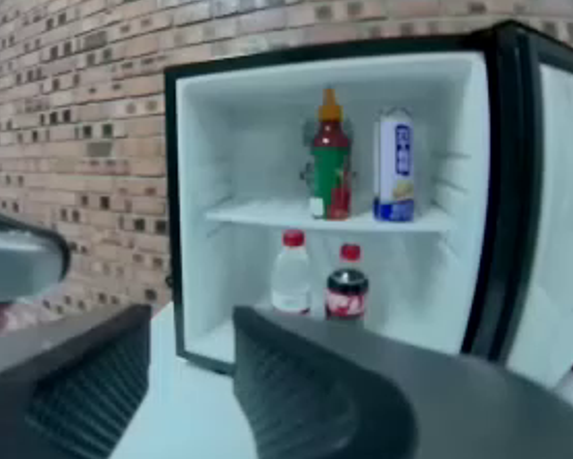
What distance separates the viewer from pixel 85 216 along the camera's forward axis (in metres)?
0.927

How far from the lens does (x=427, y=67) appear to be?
33.5 centimetres

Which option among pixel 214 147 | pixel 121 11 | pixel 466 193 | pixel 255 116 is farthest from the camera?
pixel 121 11

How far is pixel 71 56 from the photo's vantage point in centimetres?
76.5

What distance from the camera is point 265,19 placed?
670mm

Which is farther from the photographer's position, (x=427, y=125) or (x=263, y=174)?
(x=263, y=174)

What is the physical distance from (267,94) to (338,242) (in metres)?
0.306

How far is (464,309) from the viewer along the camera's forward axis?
1.281 ft

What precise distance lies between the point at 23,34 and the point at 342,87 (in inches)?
49.47

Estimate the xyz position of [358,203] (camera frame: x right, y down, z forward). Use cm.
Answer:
(13.0, -4.4, 57.8)

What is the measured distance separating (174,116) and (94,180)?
685mm

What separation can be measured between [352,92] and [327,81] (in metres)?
0.085

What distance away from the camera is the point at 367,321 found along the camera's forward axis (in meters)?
0.635

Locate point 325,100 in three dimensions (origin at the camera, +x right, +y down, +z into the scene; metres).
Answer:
(0.060, -0.172, 0.412)

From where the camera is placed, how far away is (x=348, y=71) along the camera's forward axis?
1.163 ft

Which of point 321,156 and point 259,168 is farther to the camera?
point 259,168

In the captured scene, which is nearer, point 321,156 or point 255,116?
point 321,156

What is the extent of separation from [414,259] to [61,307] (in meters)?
1.278

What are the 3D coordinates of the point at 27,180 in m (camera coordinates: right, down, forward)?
(-1.011, -0.155, 0.945)

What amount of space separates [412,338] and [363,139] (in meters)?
0.366

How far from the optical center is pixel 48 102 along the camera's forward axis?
829 millimetres

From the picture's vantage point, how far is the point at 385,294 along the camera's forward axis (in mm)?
620

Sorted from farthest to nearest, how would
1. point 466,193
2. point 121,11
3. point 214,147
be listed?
point 121,11 > point 214,147 > point 466,193
